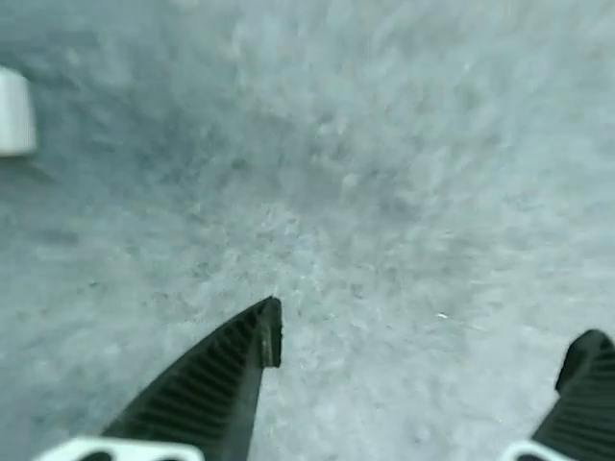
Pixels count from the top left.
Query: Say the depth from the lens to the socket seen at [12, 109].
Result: 16.7 cm
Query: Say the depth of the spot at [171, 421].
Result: 8.2 cm
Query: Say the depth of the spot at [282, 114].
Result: 17.3 cm
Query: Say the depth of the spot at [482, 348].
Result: 19.3 cm
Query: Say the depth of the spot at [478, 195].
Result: 18.2 cm
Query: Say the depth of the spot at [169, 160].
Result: 17.3 cm
